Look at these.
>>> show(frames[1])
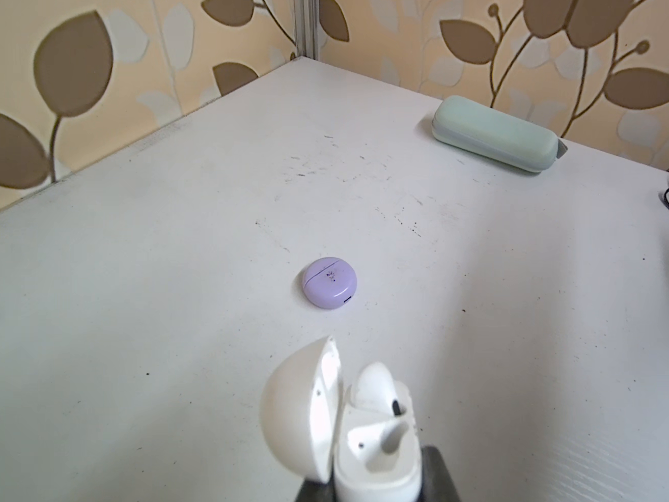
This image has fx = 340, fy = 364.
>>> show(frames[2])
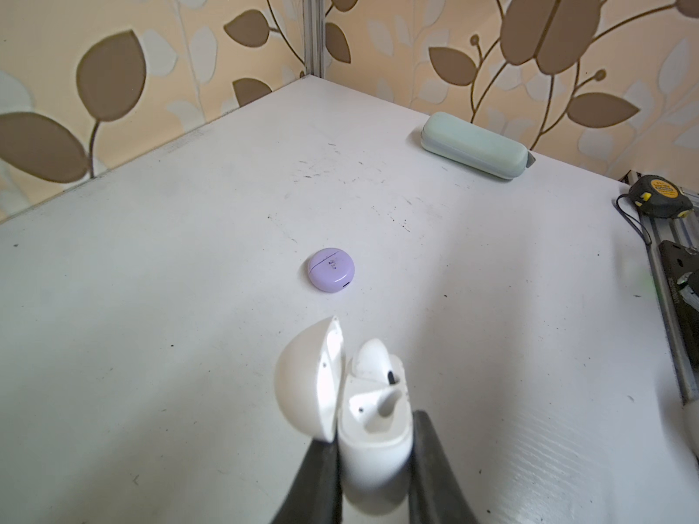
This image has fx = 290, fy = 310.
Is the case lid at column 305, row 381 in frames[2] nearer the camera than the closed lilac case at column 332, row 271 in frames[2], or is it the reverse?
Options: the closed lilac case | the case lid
the case lid
